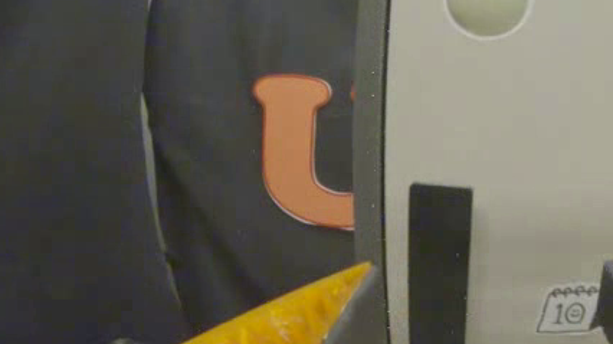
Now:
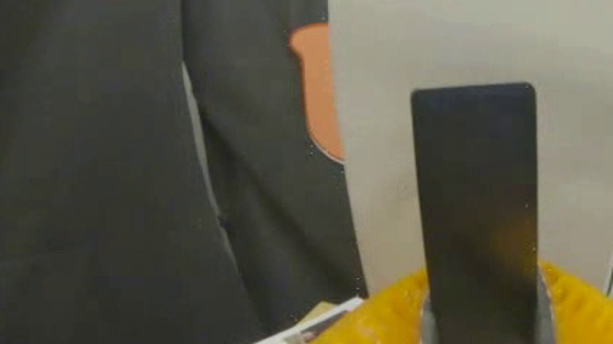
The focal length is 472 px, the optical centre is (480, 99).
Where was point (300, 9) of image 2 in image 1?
[267, 55]
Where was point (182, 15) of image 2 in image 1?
[148, 42]
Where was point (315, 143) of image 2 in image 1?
[272, 196]
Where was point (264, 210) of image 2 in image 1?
[209, 249]
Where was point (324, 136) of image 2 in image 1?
[283, 192]
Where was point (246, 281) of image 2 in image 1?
[189, 319]
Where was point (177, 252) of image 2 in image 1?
[121, 281]
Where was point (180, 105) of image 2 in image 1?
[136, 135]
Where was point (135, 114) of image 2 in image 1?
[92, 138]
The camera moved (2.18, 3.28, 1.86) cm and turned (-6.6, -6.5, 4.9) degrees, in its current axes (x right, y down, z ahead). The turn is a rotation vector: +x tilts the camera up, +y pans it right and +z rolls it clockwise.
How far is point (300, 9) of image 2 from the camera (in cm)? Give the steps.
In image 1: (267, 55)
Lens distortion: too large to triangulate
Depth ≈ 91.9 cm
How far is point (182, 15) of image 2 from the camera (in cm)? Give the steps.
In image 1: (148, 42)
Lens distortion: too large to triangulate
Depth ≈ 94.1 cm
